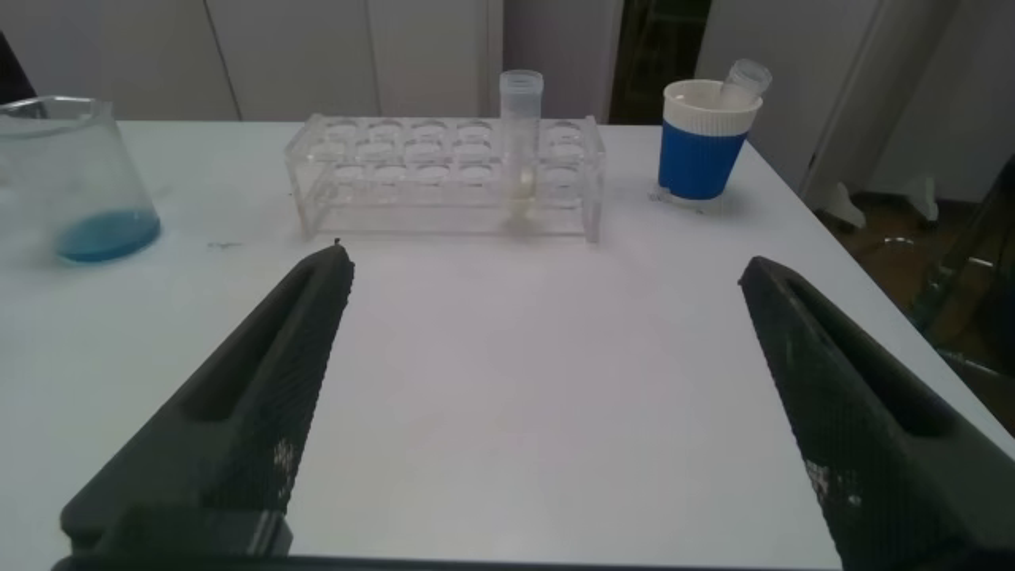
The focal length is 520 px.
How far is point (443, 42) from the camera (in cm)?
108.8
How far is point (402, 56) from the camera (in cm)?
120.8
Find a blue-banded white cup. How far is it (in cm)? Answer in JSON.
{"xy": [706, 129], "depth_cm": 40.7}
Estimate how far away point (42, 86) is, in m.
1.135
